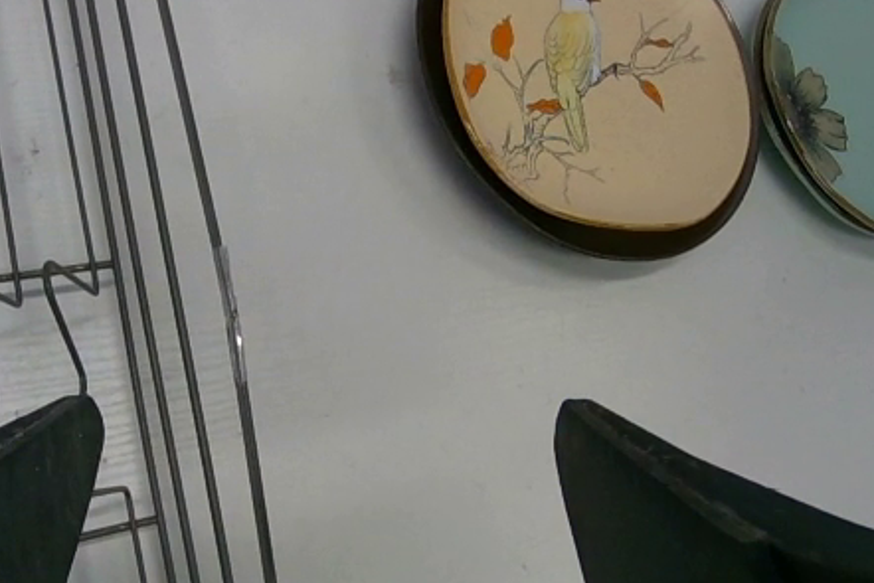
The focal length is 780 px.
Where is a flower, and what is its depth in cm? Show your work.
Location: (809, 115)
Opposite edges: (773, 38), (841, 175)
Span in the image = √((841 - 773)² + (175 - 38)²) = 153 px
Real span ≈ 9.6 cm
Depth = focal length · real span / span in the image = 780 · 9.6 / 153 = 48.9 cm
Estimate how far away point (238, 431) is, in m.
0.350
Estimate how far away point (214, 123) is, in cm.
37.8
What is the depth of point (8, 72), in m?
0.351
